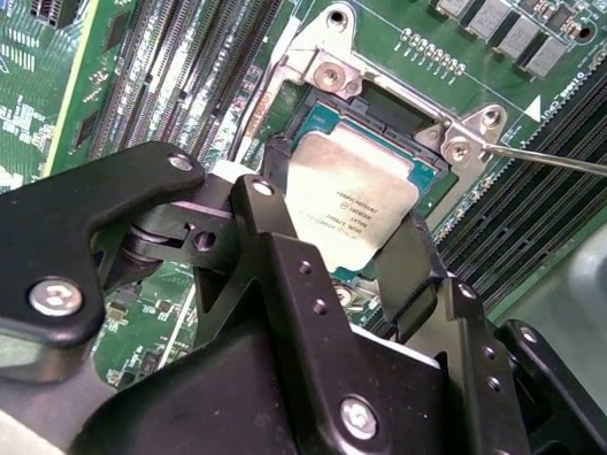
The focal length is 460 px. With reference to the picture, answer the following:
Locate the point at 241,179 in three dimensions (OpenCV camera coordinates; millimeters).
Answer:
(-15, -12, 112)

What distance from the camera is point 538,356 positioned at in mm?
106

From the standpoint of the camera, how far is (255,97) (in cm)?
13.5

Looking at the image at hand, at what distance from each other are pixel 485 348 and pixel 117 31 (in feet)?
0.38

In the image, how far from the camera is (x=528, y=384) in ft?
0.34

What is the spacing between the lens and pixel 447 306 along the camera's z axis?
0.11m

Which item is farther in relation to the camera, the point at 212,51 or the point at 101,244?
the point at 212,51

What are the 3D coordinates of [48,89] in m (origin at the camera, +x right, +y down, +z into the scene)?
(-0.076, -0.041, 0.136)

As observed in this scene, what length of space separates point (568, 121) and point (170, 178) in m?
0.12

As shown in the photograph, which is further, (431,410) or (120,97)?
(120,97)

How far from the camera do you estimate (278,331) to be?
2.92 inches

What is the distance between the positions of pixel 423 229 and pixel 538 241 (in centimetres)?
5.4

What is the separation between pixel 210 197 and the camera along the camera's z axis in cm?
10.9

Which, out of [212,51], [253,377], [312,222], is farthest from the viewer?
[312,222]

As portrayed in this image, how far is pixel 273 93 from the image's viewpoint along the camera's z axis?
13.4cm

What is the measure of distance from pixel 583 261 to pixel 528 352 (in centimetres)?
7.8

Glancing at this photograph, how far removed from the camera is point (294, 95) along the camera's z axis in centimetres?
13.5
